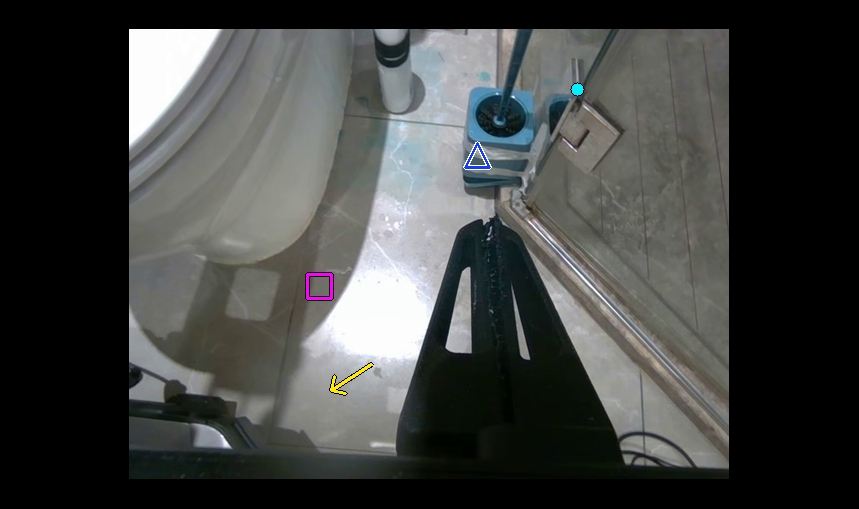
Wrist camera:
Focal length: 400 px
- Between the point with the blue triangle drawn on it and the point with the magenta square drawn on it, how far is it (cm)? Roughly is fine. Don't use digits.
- thirty-five centimetres
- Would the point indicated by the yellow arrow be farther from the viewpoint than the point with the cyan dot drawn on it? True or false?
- true
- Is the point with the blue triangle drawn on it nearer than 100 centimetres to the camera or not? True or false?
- true
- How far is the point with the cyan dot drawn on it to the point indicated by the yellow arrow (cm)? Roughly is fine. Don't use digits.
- fifty-five centimetres
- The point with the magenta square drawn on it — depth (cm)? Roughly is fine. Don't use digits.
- seventy centimetres
